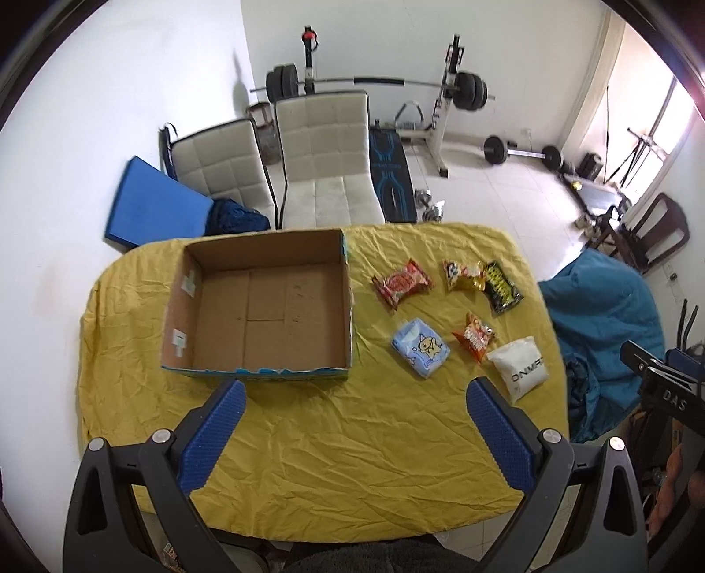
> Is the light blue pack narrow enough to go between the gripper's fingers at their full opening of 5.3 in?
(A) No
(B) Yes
B
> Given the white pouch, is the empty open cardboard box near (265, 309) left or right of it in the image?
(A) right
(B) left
B
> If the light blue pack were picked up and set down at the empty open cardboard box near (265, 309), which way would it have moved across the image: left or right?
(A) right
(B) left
B
